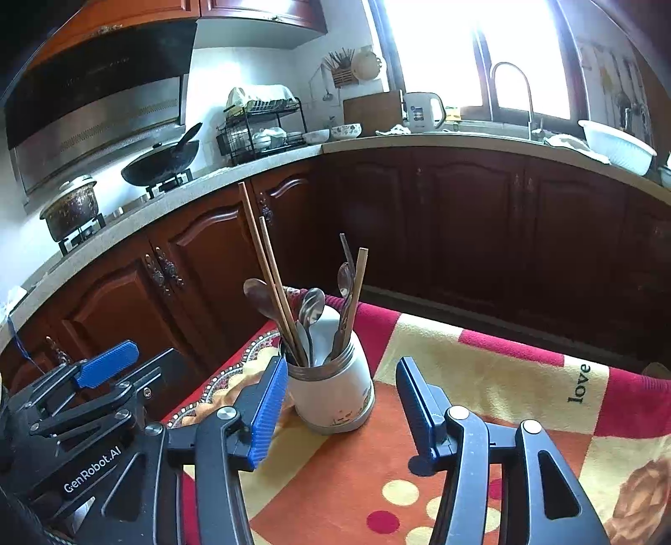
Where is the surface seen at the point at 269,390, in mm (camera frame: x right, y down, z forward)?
(-28, 38, 99)

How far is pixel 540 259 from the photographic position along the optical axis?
71.2 cm

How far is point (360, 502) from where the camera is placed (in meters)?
0.220

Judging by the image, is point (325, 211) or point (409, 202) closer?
point (409, 202)

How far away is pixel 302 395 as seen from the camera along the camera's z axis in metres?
0.262

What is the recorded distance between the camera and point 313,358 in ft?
0.938

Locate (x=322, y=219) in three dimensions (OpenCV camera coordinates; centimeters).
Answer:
(-7.0, -35.8, 114.7)

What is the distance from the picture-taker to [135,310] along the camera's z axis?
22.55 inches

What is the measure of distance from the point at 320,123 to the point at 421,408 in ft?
6.003

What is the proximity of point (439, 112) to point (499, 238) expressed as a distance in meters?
0.733

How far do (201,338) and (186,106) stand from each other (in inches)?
44.94

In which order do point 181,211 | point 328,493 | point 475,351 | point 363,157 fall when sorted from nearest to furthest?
point 328,493
point 475,351
point 181,211
point 363,157

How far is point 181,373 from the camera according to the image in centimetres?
13.2

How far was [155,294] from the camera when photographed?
0.618 metres

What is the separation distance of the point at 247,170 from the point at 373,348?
28.11 inches

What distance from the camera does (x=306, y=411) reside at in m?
0.283

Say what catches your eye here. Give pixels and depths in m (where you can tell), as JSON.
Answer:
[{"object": "kettle", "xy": [422, 111], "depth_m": 0.970}, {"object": "white basin", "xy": [617, 145]}, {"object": "patterned cloth", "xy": [482, 377], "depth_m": 0.289}, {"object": "white ceramic utensil holder", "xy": [334, 394], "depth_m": 0.255}, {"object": "pot", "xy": [71, 206]}, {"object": "dish rack", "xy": [260, 126]}]

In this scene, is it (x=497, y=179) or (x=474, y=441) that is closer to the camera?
(x=474, y=441)
